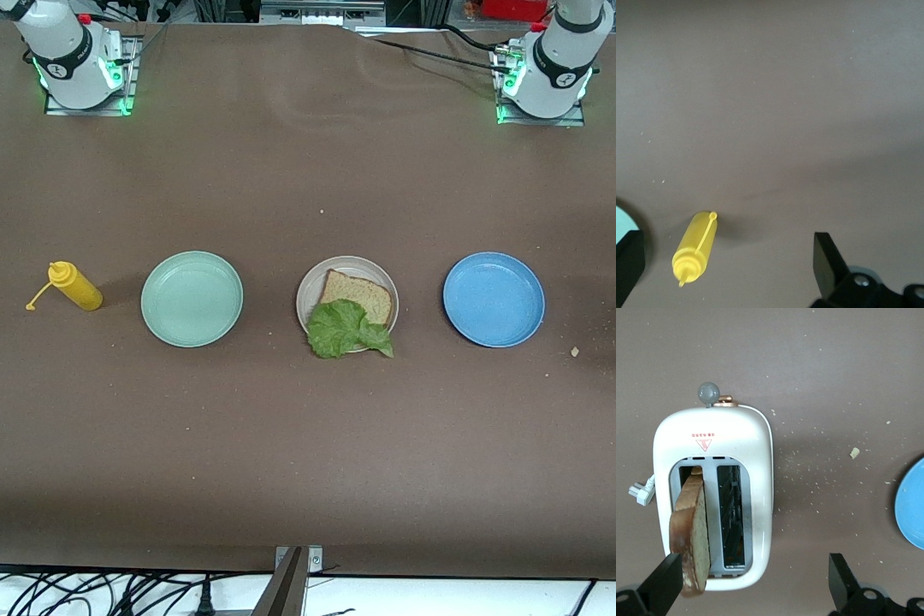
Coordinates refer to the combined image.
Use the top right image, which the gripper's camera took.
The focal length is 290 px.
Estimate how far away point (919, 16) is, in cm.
49.3
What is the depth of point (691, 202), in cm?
53.0
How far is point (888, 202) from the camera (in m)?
0.529
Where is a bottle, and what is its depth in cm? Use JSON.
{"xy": [695, 247], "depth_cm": 40.1}
